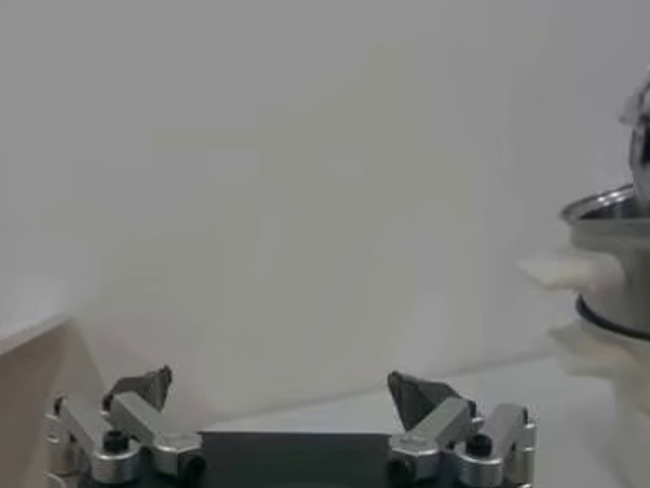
Which of these is closer to the viewer: pixel (29, 462) or pixel (583, 458)? Use a full sentence. Answer: Of pixel (29, 462) and pixel (583, 458), nearest the camera position is pixel (583, 458).
Say the depth of pixel (337, 138). Use a full sentence. Answer: From where the picture was taken, pixel (337, 138) is about 71.9 cm away.
From where this photo was taken, how far away is pixel (300, 94)? Use a full sentence. Answer: Looking through the camera, pixel (300, 94) is about 71.5 cm away.
What's the distance between pixel (583, 458) and pixel (540, 223)? Use a full sentence. Answer: The distance separating pixel (583, 458) and pixel (540, 223) is roughly 32.0 cm.
How far does pixel (367, 158) lie from the point of view of this shot? Use a full sentence. Answer: The distance between the lens and pixel (367, 158) is 72.0 cm.
camera to pixel (479, 383) distance pls
Use a full sentence. Answer: Seen from the camera, pixel (479, 383) lies at a depth of 68.6 cm.
